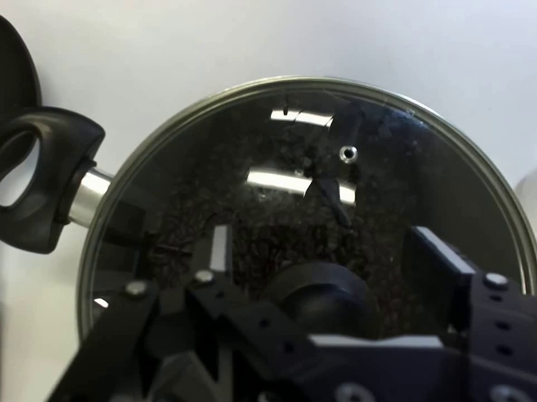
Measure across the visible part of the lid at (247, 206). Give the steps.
Physical span ≈ 21.8 cm
Edges: (100, 206), (518, 206)
Apparent span = 518 − 100 = 418 px
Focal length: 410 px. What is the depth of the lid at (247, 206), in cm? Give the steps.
Distance from the camera = focal length × physical span / apparent span = 410 × 21.8 / 418 = 21.4 cm
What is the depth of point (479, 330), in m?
0.093
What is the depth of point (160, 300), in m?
0.112
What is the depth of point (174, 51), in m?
0.323
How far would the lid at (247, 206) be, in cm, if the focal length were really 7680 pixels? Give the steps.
Distance from the camera = focal length × physical span / apparent span = 7680 × 21.8 / 418 = 400.5 cm
